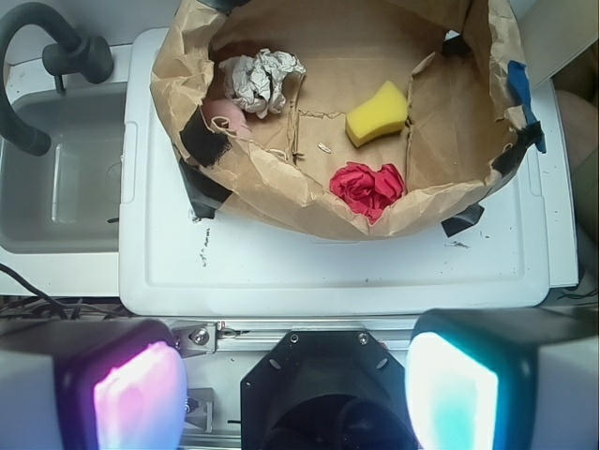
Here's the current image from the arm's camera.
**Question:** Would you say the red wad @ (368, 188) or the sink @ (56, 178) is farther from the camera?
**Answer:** The sink is the more distant one.

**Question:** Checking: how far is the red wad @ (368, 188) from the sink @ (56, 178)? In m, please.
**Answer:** Around 0.330 meters.

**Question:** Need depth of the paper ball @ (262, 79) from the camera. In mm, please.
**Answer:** That's 258 millimeters.

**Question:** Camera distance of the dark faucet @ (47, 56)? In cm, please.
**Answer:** It's roughly 28.7 centimeters from the lens.

